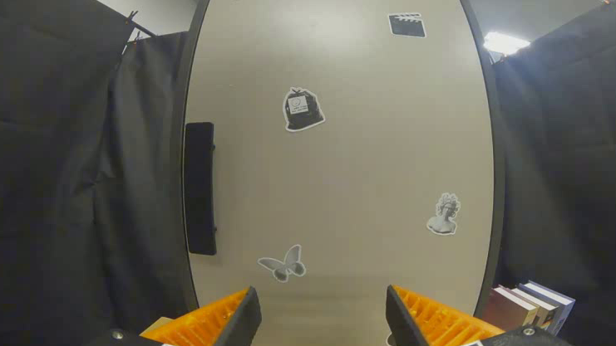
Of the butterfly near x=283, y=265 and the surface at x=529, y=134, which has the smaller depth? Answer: butterfly near x=283, y=265
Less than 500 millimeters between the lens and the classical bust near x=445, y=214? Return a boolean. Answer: true
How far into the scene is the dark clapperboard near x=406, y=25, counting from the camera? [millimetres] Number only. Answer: 261
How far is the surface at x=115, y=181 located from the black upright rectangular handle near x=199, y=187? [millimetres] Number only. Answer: 881
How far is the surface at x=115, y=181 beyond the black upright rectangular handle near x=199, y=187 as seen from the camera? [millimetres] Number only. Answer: 606
